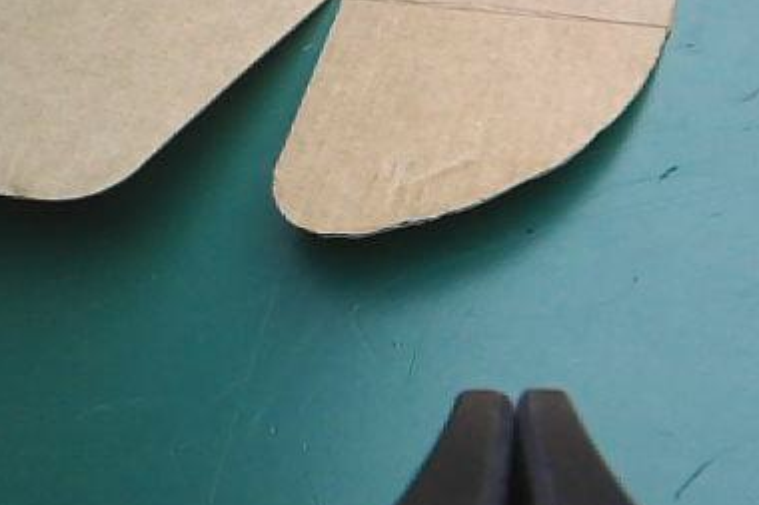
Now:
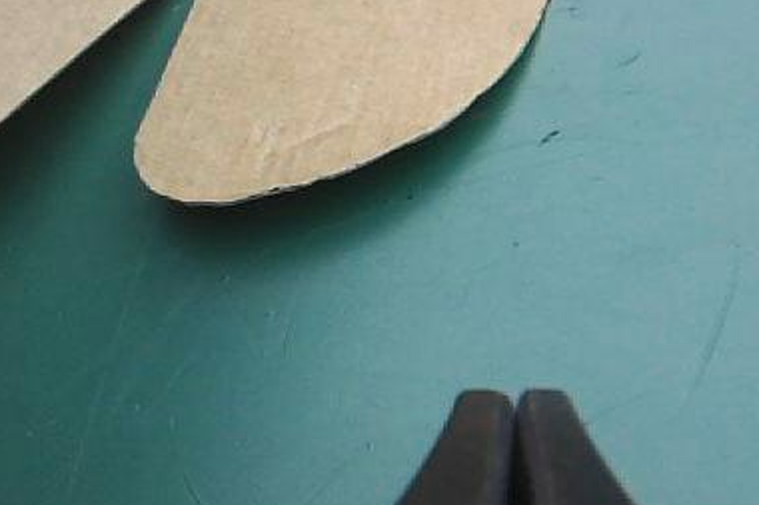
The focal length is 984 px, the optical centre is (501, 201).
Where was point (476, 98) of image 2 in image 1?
[596, 135]
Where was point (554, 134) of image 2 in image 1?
[673, 170]
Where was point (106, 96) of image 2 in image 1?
[244, 131]
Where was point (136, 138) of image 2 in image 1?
[275, 171]
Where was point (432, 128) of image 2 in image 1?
[554, 164]
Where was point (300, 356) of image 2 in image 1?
[426, 384]
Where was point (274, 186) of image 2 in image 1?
[404, 220]
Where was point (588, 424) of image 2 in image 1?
[710, 461]
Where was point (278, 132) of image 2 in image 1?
[406, 167]
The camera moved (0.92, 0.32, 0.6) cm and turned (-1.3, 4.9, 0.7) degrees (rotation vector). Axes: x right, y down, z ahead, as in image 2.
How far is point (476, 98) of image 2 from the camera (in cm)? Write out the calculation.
In image 1: (596, 135)
Lens distortion: small
Without the rotation = (596, 135) rotated by (1.3, -4.9, -0.7) degrees = (511, 112)
Disparity in x = 511 - 476 = 35 px
Pixels from centre = 511 - 501 = 10 px
Depth = (focal length × move right - pixels from centre × move ahead) / disparity = (984 × 0.92 - 10 × 0.6) / 35 = (905.28 - 6) / 35 = 899.28 / 35 = 25.7 cm
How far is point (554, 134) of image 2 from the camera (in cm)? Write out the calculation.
In image 1: (673, 170)
Lens distortion: small
Without the rotation = (673, 170) rotated by (1.3, -4.9, -0.7) degrees = (587, 147)
Disparity in x = 587 - 554 = 33 px
Pixels from centre = 587 - 501 = 86 px
Depth = (focal length × move right - pixels from centre × move ahead) / disparity = (984 × 0.92 - 86 × 0.6) / 33 = (905.28 - 51.6) / 33 = 853.68 / 33 = 25.9 cm
